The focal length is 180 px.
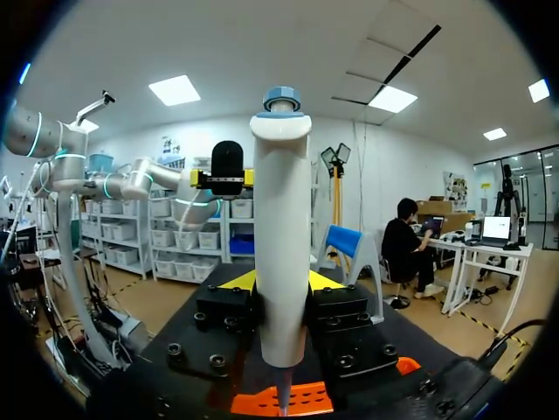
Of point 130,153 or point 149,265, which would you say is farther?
point 130,153

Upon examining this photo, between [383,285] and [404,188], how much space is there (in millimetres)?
1852

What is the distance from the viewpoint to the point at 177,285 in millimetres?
2082

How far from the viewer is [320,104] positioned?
2.468 meters

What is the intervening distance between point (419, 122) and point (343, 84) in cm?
188.5

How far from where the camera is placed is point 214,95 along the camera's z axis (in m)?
2.155

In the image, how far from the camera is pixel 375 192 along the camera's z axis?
2.858m

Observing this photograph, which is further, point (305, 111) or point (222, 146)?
point (305, 111)

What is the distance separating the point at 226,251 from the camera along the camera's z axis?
2157 mm

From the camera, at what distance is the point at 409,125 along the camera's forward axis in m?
2.694

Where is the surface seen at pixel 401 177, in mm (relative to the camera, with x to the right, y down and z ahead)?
(2203, -504, 2915)

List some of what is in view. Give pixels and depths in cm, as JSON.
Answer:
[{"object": "white pipette", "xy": [281, 236], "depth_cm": 6.7}]

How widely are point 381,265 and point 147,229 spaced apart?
11.973 feet

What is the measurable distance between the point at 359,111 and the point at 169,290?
12.672 feet

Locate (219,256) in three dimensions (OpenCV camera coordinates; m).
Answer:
(-0.917, 0.756, 2.472)

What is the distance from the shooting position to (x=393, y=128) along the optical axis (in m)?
2.938

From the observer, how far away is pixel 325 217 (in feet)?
9.053

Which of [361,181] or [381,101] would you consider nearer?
[381,101]
